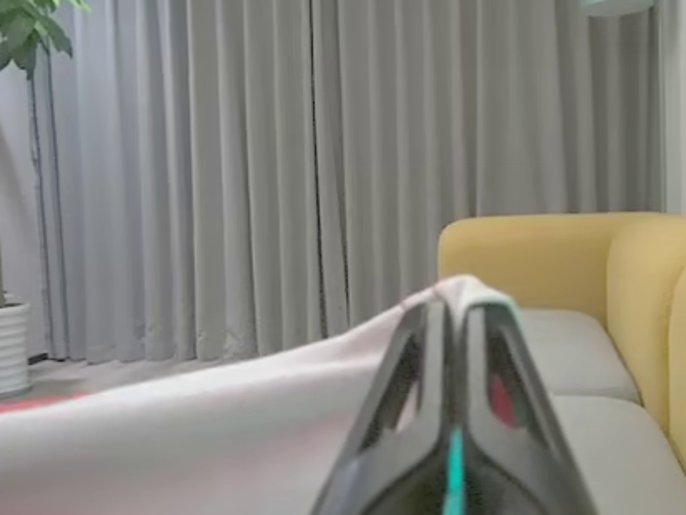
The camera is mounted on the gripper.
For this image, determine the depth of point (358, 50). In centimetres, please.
approx. 388.6 cm

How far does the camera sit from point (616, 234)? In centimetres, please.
approx. 275.8 cm

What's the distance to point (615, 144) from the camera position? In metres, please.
approx. 3.670 m

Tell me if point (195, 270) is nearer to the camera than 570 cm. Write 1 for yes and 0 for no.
1

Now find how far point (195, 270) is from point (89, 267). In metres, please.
approx. 0.538 m

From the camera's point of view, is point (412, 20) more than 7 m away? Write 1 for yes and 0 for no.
0

